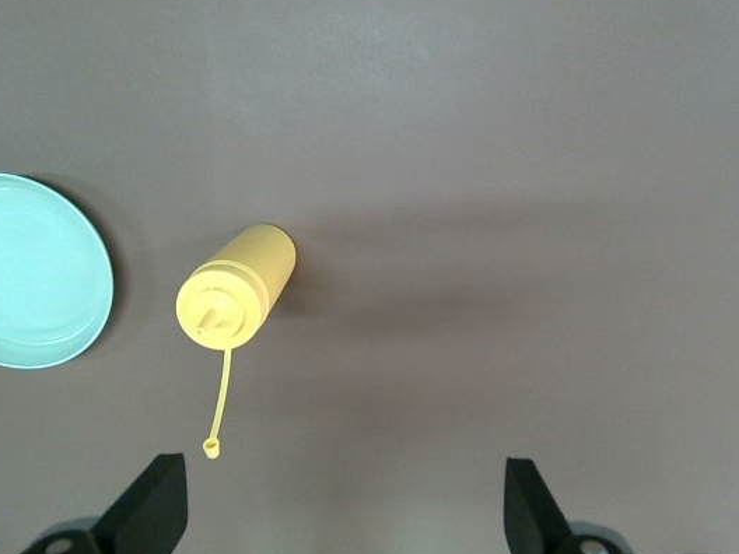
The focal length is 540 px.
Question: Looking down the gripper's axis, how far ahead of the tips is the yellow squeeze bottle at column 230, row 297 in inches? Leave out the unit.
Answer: 8.7

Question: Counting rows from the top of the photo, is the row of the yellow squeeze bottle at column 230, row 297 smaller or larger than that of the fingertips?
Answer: smaller

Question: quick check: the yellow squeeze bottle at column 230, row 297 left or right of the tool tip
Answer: left

